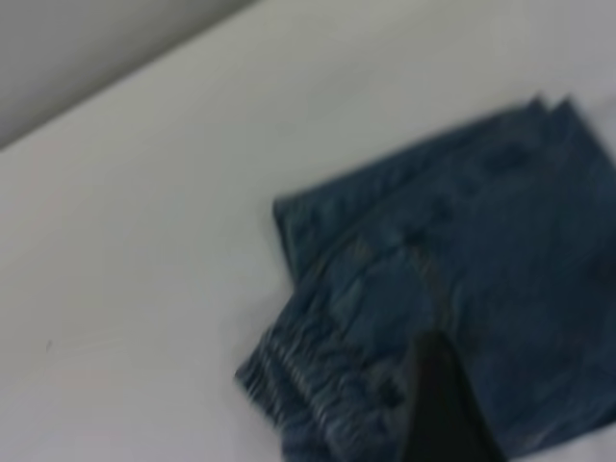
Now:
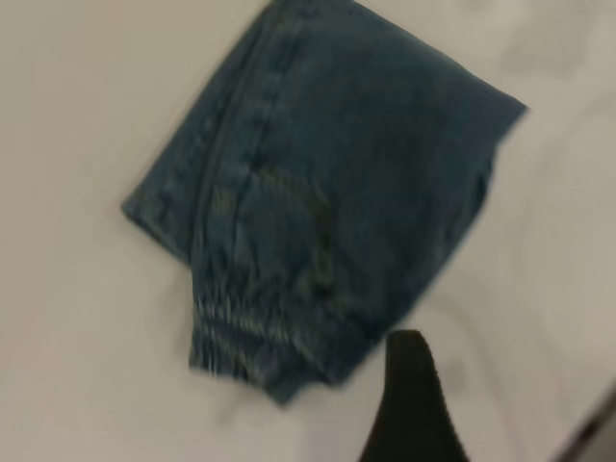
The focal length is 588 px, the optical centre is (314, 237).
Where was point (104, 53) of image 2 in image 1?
[277, 68]
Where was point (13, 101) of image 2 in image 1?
[180, 92]
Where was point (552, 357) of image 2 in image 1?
out of view
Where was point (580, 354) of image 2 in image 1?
out of view
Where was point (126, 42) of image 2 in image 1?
[301, 63]
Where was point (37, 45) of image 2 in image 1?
[218, 45]
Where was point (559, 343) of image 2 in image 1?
out of view
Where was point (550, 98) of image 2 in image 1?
out of view
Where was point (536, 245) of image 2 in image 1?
out of view
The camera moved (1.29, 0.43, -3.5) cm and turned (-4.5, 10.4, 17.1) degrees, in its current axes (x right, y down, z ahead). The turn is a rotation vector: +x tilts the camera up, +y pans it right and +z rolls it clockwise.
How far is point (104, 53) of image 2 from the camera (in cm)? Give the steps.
In image 1: (277, 68)
Lens distortion: small
Corrected for the turn = (277, 68) rotated by (4.5, -10.4, -17.1) degrees = (107, 46)
Shift in y = 46 - 53 = -7 px, too small to triangulate
Depth by eye ≈ 49.4 cm
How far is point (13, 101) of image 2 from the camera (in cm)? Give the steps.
In image 1: (180, 92)
Lens distortion: small
Corrected for the turn = (180, 92) rotated by (4.5, -10.4, -17.1) degrees = (10, 98)
Shift in x = 10 - 13 = -3 px, too small to triangulate
Depth by eye ≈ 49.4 cm
